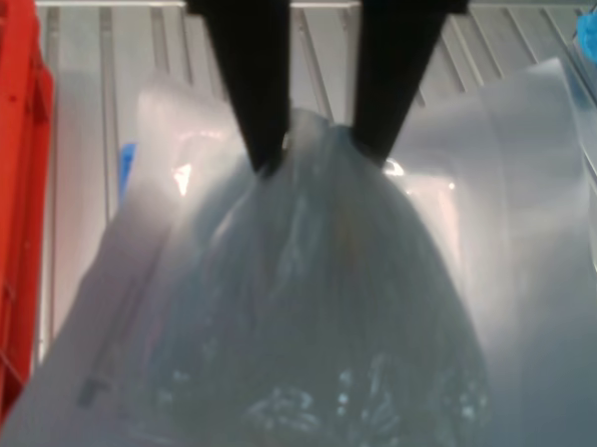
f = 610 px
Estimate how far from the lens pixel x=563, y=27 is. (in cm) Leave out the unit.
57.8
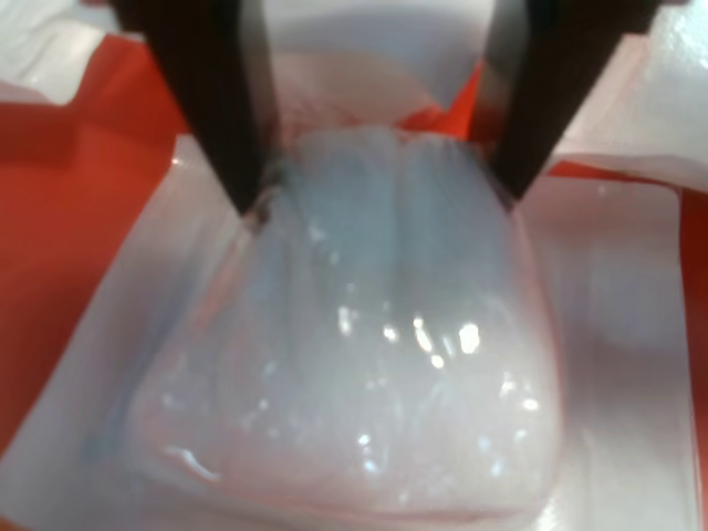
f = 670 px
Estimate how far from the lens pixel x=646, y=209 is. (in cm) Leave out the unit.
12.2
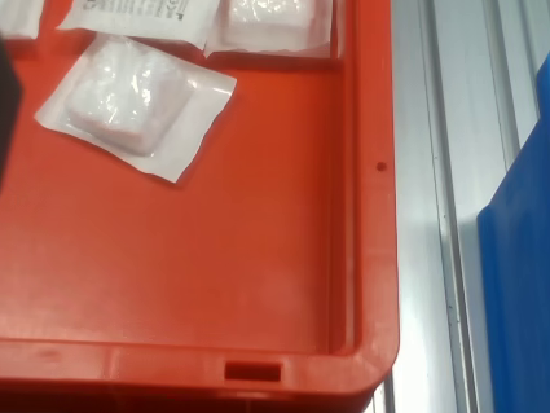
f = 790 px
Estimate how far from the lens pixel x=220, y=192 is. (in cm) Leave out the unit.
41.8
